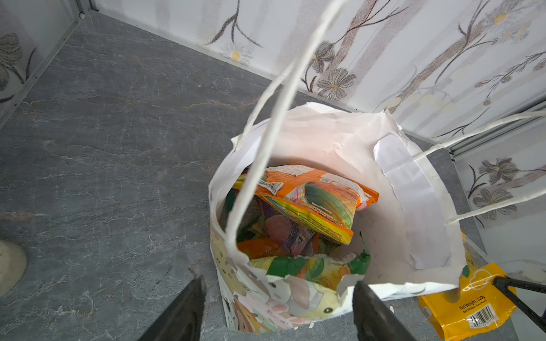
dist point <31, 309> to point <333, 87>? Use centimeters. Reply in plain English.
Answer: Around 69.4 cm, point to point.
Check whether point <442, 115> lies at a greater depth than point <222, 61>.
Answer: yes
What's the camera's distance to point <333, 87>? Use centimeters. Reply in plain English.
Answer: I'd estimate 61.7 cm.
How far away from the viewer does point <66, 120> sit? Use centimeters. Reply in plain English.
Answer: Somewhere near 34.1 cm.
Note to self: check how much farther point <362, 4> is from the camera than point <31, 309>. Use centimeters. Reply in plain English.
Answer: 18.9 cm more distance.
